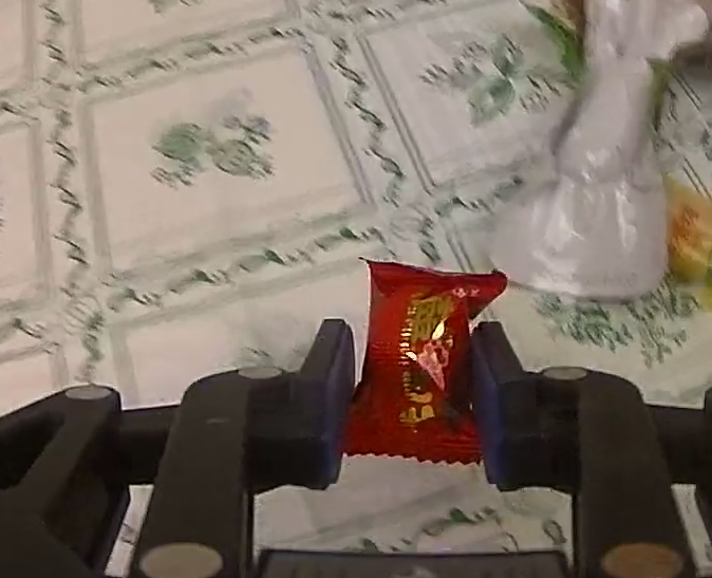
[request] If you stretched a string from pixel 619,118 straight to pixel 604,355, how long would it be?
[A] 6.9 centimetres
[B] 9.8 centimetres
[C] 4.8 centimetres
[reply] [A]
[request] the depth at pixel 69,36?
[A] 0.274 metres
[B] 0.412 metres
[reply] [A]
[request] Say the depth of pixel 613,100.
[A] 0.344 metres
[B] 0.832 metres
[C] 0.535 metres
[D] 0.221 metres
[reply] [D]
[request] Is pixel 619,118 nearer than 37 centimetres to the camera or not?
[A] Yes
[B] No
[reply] [A]
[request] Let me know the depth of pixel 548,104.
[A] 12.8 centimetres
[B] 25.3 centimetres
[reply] [B]
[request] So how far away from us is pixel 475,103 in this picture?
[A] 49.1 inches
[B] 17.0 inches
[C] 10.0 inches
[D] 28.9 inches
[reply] [C]
